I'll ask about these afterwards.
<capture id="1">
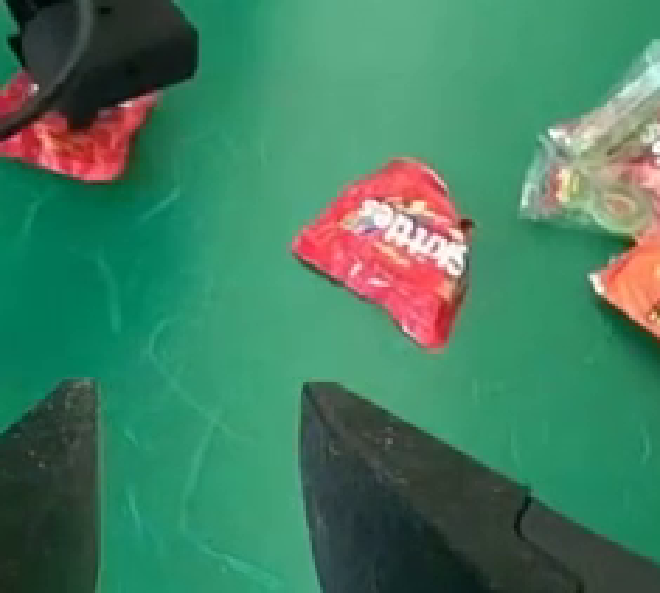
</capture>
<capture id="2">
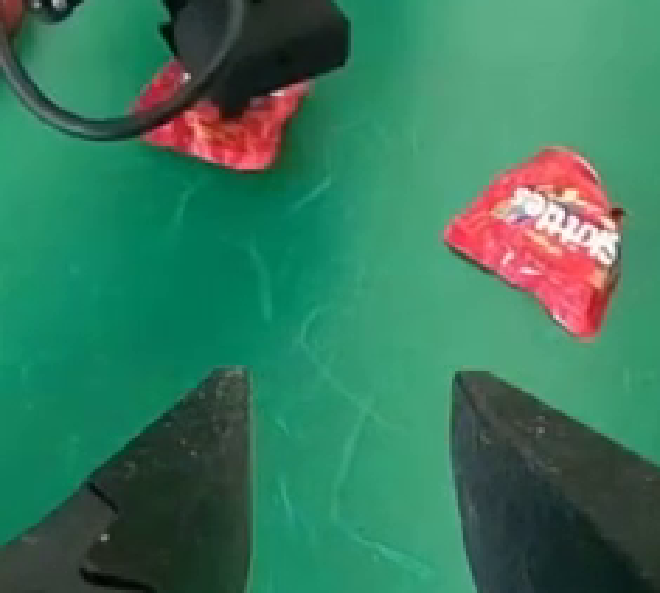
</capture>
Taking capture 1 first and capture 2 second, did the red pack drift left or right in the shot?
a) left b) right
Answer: b) right
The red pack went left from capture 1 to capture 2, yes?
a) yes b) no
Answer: b) no
